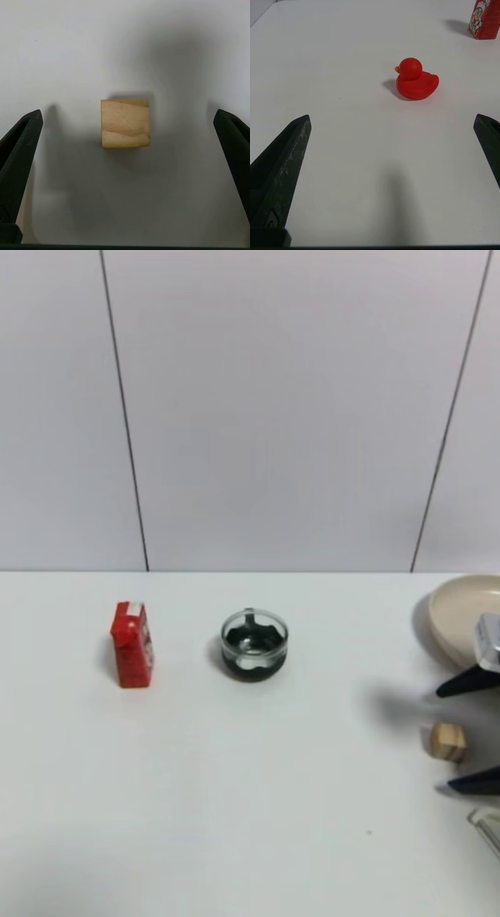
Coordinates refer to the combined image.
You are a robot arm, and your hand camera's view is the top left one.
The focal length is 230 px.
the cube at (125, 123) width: 28 mm.
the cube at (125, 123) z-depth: 125 mm.
